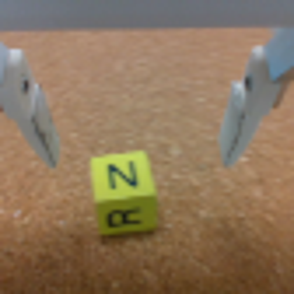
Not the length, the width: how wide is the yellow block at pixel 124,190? 3.5 cm
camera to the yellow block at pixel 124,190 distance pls 20.6 cm
